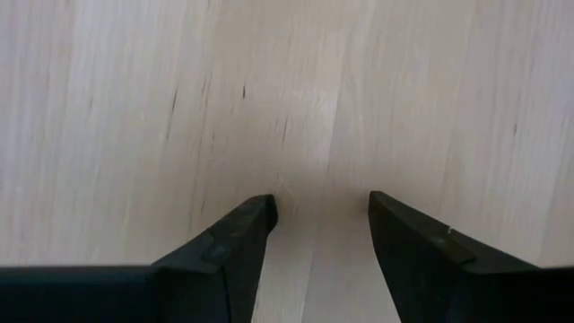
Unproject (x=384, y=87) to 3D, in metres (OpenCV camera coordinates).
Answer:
(0.036, -0.028, 0.108)

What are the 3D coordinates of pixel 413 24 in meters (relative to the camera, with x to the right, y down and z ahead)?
(0.047, -0.051, 0.107)

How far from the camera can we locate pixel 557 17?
111 millimetres

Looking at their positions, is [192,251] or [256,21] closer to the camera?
[192,251]

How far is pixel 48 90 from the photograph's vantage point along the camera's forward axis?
0.326 feet

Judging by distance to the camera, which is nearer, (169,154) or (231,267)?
(231,267)

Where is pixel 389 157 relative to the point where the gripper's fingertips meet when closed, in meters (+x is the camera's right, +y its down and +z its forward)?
(0.028, -0.020, 0.001)

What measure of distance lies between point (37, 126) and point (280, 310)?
10.9cm

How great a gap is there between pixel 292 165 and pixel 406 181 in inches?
1.74

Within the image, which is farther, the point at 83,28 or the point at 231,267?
the point at 83,28

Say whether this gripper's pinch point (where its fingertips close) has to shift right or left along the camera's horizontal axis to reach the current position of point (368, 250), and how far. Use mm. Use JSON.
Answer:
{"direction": "right", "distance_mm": 21}

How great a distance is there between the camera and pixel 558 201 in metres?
0.12

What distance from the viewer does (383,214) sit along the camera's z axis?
0.09 meters

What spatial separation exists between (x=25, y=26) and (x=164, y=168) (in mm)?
65

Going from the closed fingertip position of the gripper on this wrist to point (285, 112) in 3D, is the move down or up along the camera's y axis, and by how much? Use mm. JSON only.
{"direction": "up", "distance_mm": 36}

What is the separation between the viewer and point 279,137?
0.349ft

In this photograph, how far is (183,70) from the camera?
10.2 centimetres

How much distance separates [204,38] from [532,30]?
0.12m

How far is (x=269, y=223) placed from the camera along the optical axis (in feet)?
0.35

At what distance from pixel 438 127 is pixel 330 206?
0.167ft

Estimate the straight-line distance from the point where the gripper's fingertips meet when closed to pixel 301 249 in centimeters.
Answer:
1.6

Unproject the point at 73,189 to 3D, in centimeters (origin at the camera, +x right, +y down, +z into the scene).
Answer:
(-7.6, 1.0, 10.2)

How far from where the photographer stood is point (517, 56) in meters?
0.11

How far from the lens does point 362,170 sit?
0.11 m

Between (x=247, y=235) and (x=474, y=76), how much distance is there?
103mm
